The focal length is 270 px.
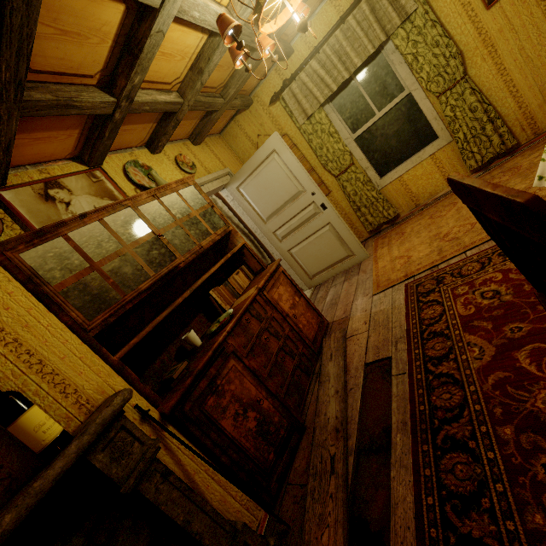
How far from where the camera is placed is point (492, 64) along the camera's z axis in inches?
122

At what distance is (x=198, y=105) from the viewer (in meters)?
3.07

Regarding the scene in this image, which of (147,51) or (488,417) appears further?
(147,51)

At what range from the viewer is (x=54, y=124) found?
204 centimetres

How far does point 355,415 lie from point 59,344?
181cm

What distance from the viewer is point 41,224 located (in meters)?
2.06

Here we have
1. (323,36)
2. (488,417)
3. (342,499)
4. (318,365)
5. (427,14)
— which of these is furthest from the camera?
(323,36)

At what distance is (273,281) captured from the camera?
2.75 m

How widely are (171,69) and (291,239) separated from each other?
8.00 ft

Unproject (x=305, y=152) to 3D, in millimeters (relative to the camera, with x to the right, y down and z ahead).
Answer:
(512, -1883, 4258)

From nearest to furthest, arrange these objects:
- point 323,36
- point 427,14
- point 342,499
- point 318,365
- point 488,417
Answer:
point 488,417, point 342,499, point 318,365, point 427,14, point 323,36

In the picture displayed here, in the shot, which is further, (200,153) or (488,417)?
(200,153)

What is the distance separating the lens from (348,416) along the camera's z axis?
6.21 ft

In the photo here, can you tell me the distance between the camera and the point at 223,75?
3.16m

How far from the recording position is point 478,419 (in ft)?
4.37

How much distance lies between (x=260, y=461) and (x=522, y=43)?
476 centimetres

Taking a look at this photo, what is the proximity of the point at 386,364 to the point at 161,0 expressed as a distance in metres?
2.86

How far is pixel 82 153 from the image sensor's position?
2516mm

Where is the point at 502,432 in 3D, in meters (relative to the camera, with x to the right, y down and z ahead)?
(1.03, 0.72, 1.22)

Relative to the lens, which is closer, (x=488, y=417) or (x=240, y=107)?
(x=488, y=417)

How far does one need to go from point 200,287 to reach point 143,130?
1.82m

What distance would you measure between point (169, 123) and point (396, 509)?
364cm

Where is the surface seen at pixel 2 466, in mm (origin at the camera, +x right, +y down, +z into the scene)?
(-1052, 751, 1061)
